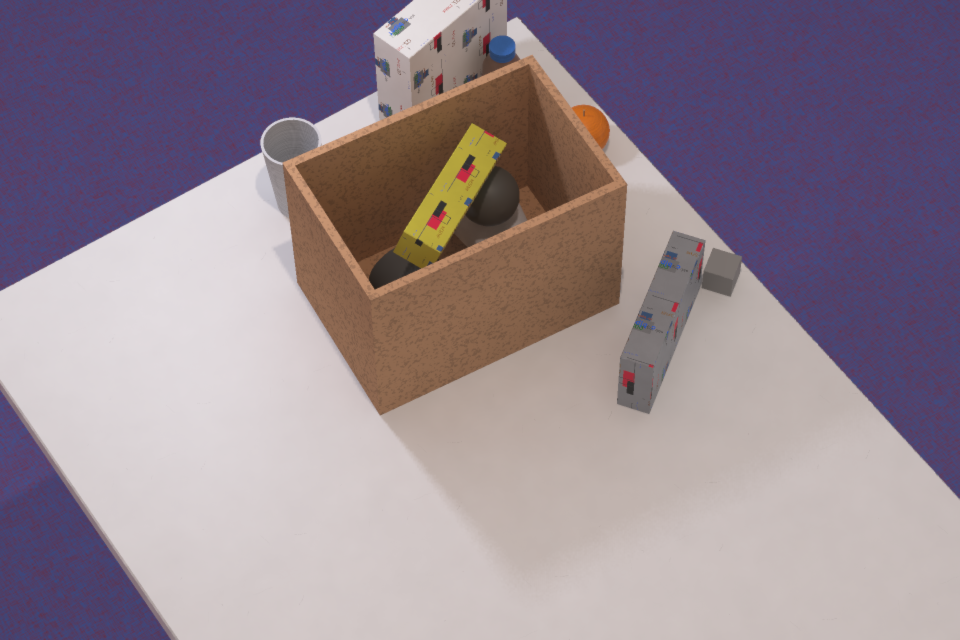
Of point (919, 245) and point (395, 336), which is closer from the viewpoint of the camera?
point (395, 336)

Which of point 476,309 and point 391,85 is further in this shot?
point 391,85

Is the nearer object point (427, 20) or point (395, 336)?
point (395, 336)

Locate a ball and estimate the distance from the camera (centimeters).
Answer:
(495, 199), 264.8 centimeters

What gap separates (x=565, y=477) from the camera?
2616 millimetres

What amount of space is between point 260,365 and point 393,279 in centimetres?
17.6

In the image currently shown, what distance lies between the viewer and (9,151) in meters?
3.928

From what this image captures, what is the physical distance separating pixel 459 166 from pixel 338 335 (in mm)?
238

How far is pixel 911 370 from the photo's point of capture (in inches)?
144.97

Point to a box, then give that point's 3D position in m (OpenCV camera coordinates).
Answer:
(450, 197), at (-0.031, -0.127, 2.565)

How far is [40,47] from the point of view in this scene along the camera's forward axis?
4048 mm

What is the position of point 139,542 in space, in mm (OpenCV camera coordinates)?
(-356, 232, 2577)

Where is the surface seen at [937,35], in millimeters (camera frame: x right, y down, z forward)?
(750, -467, 4045)

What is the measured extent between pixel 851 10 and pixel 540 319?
1.587 metres

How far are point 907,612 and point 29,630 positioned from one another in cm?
142.3

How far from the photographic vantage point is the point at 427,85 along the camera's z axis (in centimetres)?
277.3

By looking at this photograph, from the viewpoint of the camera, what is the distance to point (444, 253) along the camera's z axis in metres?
2.777

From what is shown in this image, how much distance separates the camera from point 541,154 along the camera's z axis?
2736 millimetres

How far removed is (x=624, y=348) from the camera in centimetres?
259.5
